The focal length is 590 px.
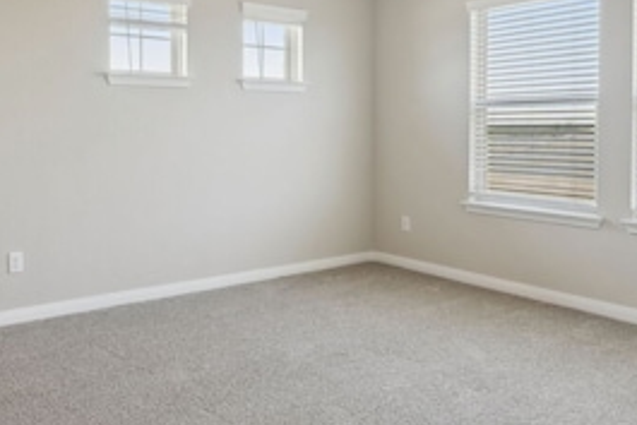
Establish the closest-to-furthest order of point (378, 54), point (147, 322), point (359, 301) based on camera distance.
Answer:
1. point (147, 322)
2. point (359, 301)
3. point (378, 54)

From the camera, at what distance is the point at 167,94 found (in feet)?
13.7

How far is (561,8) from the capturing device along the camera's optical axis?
446cm

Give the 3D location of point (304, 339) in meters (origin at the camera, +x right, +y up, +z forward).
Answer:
(-0.14, -0.73, 3.70)

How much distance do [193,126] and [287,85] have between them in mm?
970

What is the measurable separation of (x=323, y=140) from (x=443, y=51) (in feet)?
4.06

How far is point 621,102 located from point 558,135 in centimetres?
49

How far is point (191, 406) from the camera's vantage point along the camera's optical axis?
2.76 m

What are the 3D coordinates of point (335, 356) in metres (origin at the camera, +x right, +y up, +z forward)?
(0.04, -0.76, 3.48)

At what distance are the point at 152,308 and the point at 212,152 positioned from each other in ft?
4.11

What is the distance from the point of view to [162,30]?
4.12m

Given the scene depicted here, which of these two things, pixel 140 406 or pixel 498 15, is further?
pixel 498 15

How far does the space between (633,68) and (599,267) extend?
1327 millimetres

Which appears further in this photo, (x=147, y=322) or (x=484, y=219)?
(x=484, y=219)

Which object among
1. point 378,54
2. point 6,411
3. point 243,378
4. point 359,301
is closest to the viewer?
point 6,411

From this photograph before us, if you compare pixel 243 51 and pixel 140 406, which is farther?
pixel 243 51

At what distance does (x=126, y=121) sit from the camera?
157 inches

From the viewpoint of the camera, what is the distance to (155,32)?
4086 millimetres

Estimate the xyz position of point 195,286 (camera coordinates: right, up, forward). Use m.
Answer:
(-0.97, -0.55, 4.53)

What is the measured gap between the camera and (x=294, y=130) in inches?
199

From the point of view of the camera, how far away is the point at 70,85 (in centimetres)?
369

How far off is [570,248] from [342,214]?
71.2 inches

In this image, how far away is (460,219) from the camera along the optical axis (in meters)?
5.18
